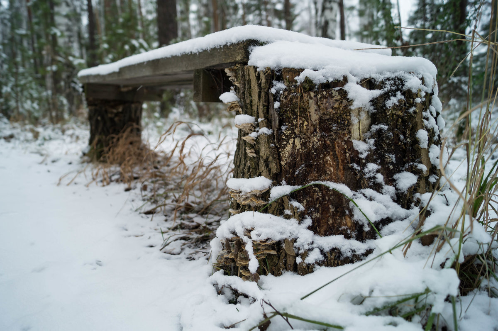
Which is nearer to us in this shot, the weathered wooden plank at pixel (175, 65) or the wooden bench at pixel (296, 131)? The wooden bench.
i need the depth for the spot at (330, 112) 831 mm.
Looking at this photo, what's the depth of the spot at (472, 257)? 766 mm.
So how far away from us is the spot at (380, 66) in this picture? 824 mm.
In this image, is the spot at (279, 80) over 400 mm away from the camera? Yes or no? Yes.
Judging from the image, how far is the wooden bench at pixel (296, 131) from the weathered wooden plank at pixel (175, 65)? 686 mm.
